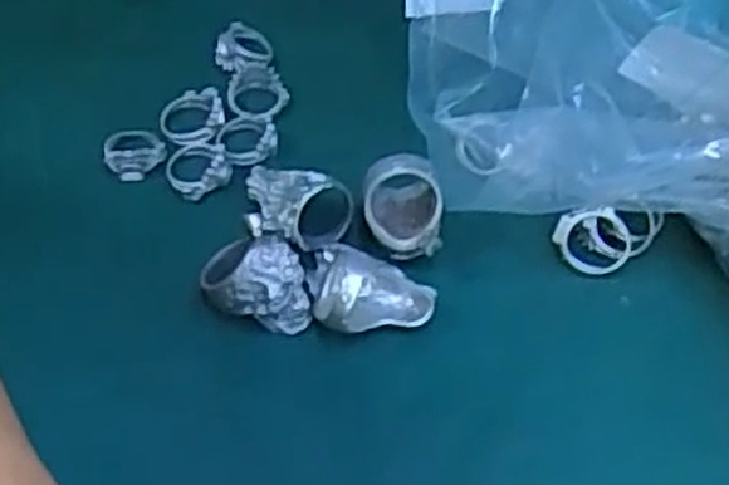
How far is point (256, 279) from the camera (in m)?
0.30
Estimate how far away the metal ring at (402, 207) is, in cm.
32.5
